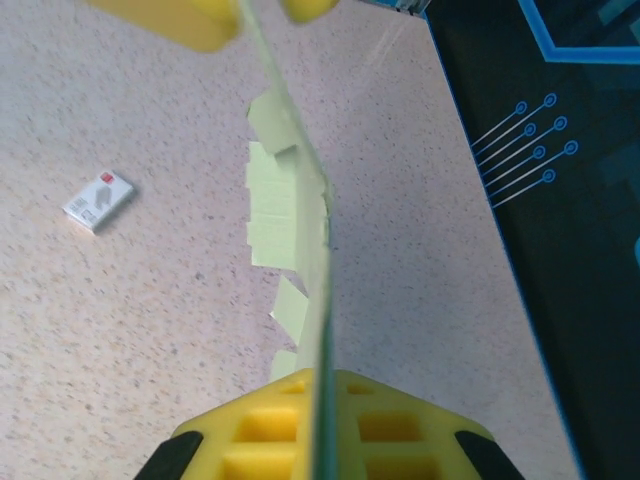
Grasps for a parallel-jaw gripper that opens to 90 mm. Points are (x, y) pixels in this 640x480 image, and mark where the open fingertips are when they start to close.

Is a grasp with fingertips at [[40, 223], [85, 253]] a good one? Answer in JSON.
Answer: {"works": false, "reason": "misses"}

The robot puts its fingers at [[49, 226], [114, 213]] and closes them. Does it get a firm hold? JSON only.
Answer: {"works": false, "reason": "finger_hits_object"}

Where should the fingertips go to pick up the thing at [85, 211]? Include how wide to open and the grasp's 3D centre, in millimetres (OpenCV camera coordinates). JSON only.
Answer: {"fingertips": [[76, 186], [124, 219]], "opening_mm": 52, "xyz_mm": [-205, -38, 362]}

